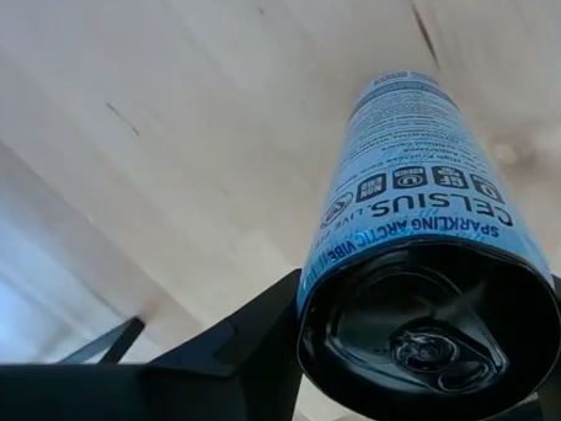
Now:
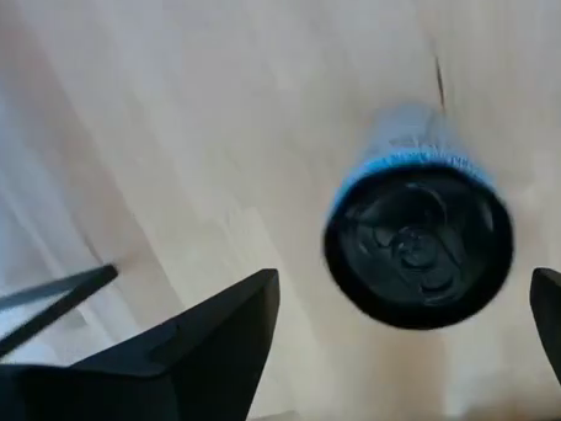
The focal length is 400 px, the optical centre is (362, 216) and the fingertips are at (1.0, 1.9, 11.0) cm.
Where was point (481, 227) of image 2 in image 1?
[506, 290]
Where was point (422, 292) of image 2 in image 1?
[445, 387]
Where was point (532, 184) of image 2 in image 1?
out of view
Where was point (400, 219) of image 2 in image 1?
[389, 316]
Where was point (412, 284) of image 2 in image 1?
[430, 384]
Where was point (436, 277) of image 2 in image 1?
[460, 366]
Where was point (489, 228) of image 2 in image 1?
[517, 289]
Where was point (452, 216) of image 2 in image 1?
[459, 294]
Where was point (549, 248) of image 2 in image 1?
out of view
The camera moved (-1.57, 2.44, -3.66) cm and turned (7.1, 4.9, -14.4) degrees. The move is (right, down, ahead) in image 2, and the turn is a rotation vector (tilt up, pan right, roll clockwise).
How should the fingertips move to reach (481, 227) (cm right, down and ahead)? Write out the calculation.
Same point in image 1: (506, 290)
Lens distortion: small
With the camera's turn undone = (506, 290) rotated by (-7.1, -4.9, 14.4) degrees = (444, 370)
Shift in y = 370 − 227 = 143 px
Pixels from centre = 370 − 216 = 154 px
Depth = (focal length × move down − pixels from centre × move ahead) ÷ shift = (400 × 2.44 − 154 × (-3.66)) ÷ 143 = (976 − (-563.64)) ÷ 143 = 1539.64 ÷ 143 = 10.8 cm
Right of the camera = (x − centre x) × depth ÷ focal length = (481 − 362) × 10.8 ÷ 400 = 3.2 cm
Down from the camera = (y − centre y) × depth ÷ focal length = (227 − 216) × 10.8 ÷ 400 = 0.3 cm
From the fingertips = (right, down, depth) − fingertips = (3.2, 0.3, 10.8) − (1.0, 1.9, 11.0) = (2.2, -1.6, -0.2) cm
Would closing now pinch that exact spot? maybe
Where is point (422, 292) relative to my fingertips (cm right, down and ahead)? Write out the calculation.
Same point in image 1: (445, 387)
Lens distortion: small
With the camera's turn undone = (445, 387) rotated by (-7.1, -4.9, 14.4) degrees = (361, 459)
Shift in y = 459 − 292 = 167 px
Pixels from centre = 459 − 216 = 243 px
Depth = (focal length × move down − pixels from centre × move ahead) ÷ shift = (400 × 2.44 − 243 × (-3.66)) ÷ 167 = (976 − (-889.38)) ÷ 167 = 1865.38 ÷ 167 = 11.2 cm
Right of the camera = (x − centre x) × depth ÷ focal length = (422 − 362) × 11.2 ÷ 400 = 1.7 cm
Down from the camera = (y − centre y) × depth ÷ focal length = (292 − 216) × 11.2 ÷ 400 = 2.1 cm
From the fingertips = (right, down, depth) − fingertips = (1.7, 2.1, 11.2) − (1.0, 1.9, 11.0) = (0.7, 0.2, 0.2) cm
Would closing now pinch that exact spot? yes
